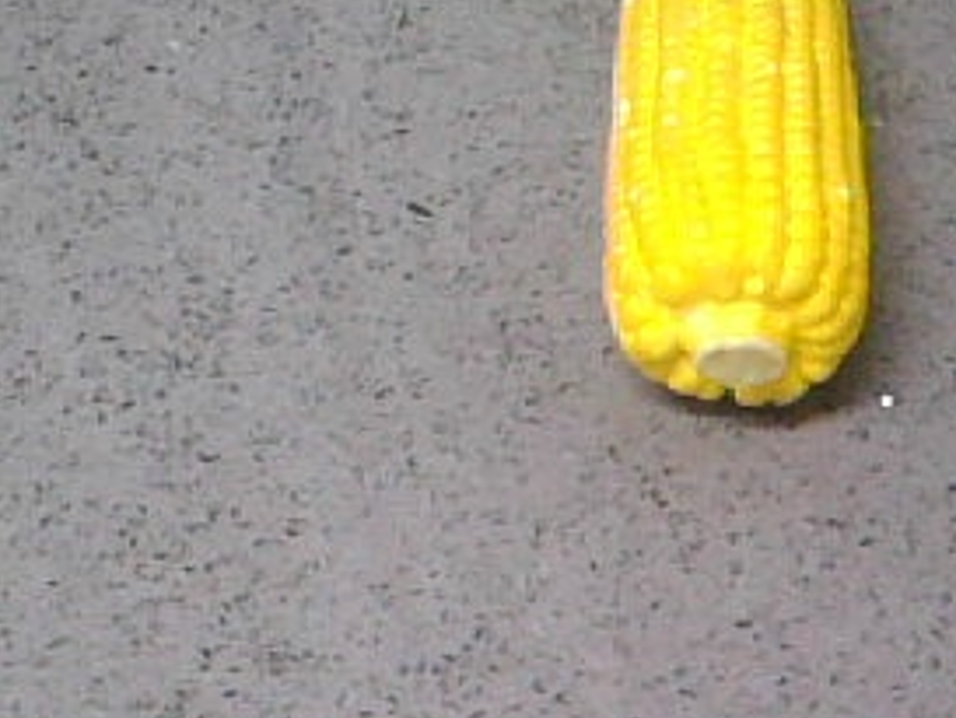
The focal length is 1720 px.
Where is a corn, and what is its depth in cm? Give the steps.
Pixel: (733, 166)
Edges: (614, 92), (856, 92)
Span in pixels = 856 − 614 = 242 px
Real span ≈ 4.8 cm
Distance = focal length × real span / span in pixels = 1720 × 4.8 / 242 = 34.1 cm
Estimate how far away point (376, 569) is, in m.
0.325
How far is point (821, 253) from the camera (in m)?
0.316
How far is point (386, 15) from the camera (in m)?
0.414
